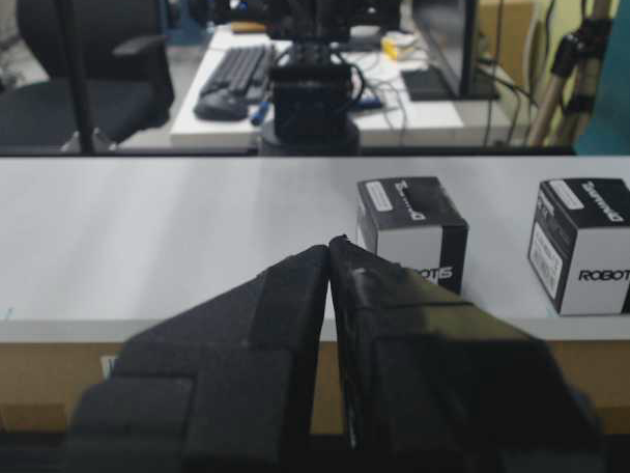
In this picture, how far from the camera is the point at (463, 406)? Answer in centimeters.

7.8 cm, roughly.

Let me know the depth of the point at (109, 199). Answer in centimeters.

Somewhere near 50.9 cm.

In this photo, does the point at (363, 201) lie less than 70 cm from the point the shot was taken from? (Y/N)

Y

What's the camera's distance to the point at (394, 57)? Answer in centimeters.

It's 158.3 cm away.

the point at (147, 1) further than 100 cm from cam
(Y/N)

Y

